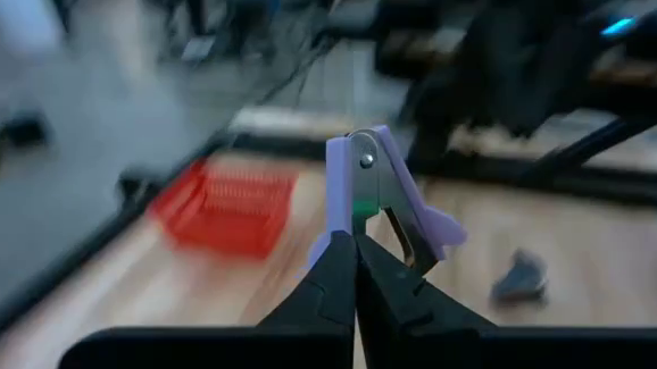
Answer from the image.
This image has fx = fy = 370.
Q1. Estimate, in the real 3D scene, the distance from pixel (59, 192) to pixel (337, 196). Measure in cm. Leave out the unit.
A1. 249.8

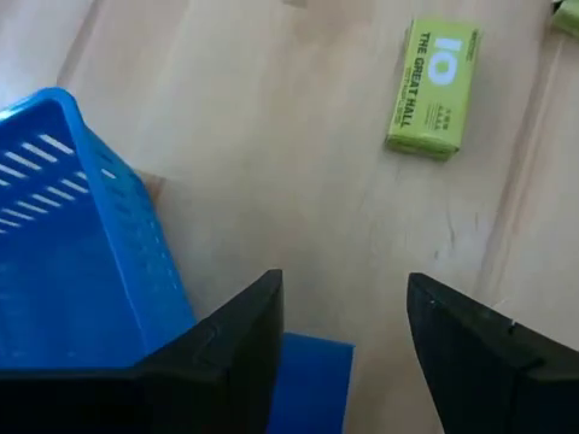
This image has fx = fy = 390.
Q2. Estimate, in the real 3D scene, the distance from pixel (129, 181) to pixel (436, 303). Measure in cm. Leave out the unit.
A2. 13.1

